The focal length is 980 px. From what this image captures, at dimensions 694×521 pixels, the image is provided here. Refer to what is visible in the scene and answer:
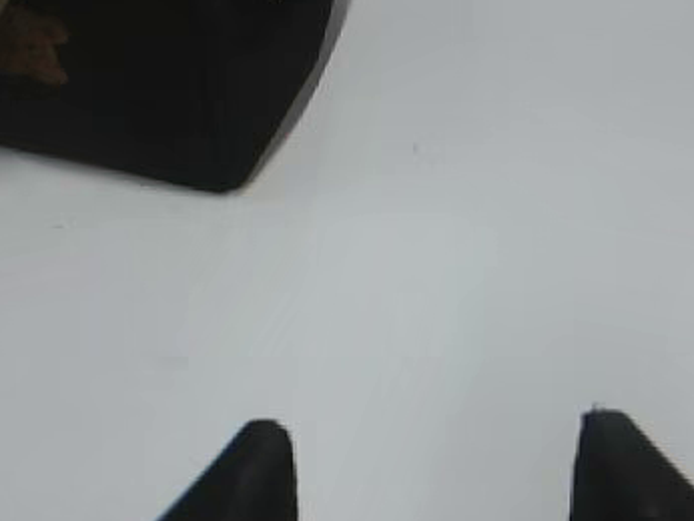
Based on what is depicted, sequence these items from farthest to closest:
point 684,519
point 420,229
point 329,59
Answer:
point 329,59 > point 420,229 > point 684,519

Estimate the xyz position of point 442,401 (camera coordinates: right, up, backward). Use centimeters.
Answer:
(3.5, -5.3, -36.5)

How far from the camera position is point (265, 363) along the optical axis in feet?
1.240

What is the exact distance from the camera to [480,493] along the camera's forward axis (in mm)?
342

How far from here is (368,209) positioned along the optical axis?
42.1 centimetres

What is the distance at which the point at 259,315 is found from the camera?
0.391m

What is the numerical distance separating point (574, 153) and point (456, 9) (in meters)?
0.109

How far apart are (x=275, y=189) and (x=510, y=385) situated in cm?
13.6

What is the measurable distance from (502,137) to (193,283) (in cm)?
15.2

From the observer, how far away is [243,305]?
1.295 feet

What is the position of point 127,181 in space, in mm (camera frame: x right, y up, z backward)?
(-93, 34, -436)

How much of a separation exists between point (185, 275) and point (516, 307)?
13.4 cm

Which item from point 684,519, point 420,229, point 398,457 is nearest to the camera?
point 684,519

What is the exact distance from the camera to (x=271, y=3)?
42.1 centimetres

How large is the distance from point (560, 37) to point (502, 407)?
0.684 feet

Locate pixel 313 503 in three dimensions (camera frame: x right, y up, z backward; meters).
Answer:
(-0.011, -0.085, -0.343)

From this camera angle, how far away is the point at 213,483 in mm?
100

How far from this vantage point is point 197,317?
0.393 m

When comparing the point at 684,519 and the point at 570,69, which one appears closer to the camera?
the point at 684,519

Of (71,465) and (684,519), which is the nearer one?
(684,519)

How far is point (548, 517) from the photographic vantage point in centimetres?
33.5

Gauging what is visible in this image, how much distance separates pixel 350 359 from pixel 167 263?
88mm

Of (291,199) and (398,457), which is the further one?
(291,199)
